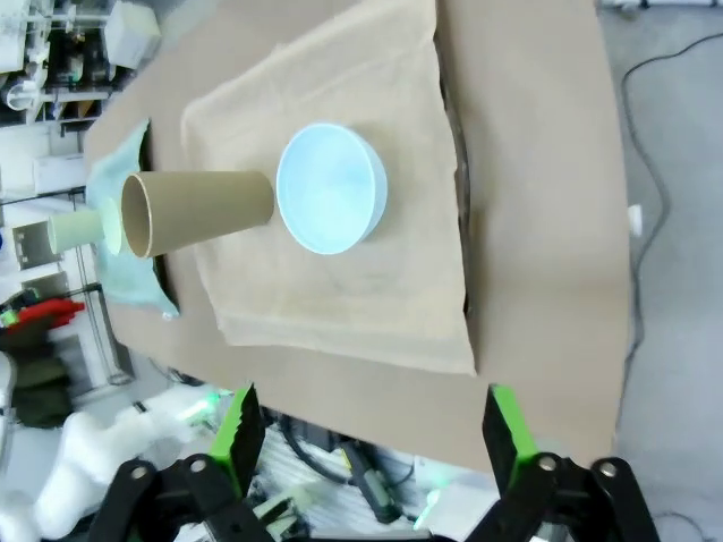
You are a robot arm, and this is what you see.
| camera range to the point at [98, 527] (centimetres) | 6.5 |
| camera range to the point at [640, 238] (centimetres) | 94.2 |
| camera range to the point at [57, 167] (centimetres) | 313.3 |
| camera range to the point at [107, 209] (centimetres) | 71.3 |
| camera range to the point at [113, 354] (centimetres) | 372.3 |
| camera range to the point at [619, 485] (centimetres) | 7.8 |
